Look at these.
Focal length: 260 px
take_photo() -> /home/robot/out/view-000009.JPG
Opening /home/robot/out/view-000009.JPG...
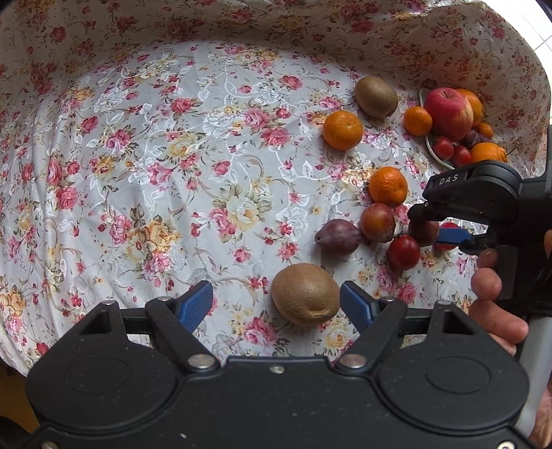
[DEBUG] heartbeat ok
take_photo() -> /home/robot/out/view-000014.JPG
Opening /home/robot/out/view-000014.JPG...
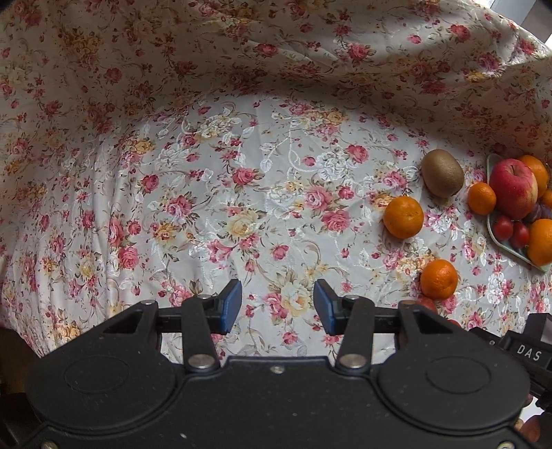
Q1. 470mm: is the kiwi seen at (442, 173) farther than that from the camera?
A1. No

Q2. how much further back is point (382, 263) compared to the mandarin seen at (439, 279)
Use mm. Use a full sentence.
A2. Measured from the camera, point (382, 263) sits behind the mandarin seen at (439, 279) by 37mm.

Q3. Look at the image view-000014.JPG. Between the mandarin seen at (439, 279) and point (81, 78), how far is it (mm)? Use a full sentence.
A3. The distance from point (81, 78) to the mandarin seen at (439, 279) is 515mm.

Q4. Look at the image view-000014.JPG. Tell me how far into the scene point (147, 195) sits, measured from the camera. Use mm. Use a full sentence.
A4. The camera sees point (147, 195) at a depth of 271mm.

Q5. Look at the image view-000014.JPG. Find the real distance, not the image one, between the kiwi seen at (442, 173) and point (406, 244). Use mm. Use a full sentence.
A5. The kiwi seen at (442, 173) and point (406, 244) sit about 90mm from each other.

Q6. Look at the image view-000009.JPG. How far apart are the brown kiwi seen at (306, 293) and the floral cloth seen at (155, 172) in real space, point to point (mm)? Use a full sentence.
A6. The 3D distance between the brown kiwi seen at (306, 293) and the floral cloth seen at (155, 172) comes to 172mm.

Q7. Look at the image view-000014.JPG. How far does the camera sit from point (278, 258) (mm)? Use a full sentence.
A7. The estimated depth of point (278, 258) from the camera is 251mm.

